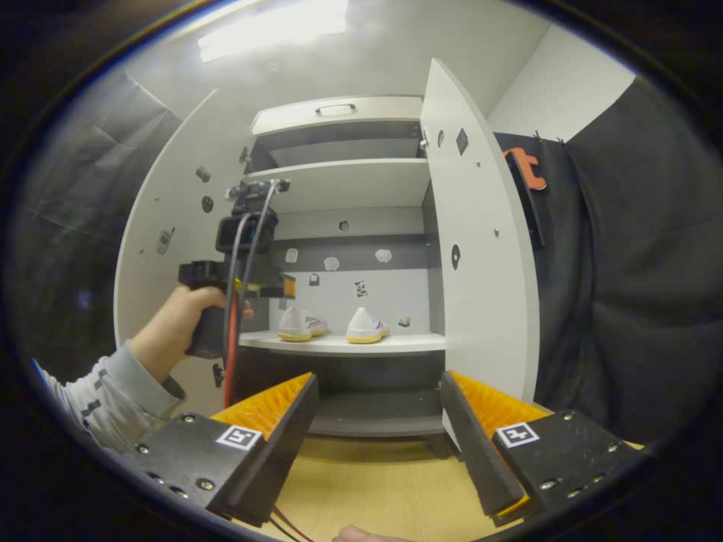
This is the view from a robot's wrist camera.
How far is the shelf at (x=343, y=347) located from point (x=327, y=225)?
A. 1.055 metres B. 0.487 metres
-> B
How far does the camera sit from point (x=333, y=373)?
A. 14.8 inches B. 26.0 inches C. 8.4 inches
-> B
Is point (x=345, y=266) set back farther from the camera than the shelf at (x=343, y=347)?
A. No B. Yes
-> B
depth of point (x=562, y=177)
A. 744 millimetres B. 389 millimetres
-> A
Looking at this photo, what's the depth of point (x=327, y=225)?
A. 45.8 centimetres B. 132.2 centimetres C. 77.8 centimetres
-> C
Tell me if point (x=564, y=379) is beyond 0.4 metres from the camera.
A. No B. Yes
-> B
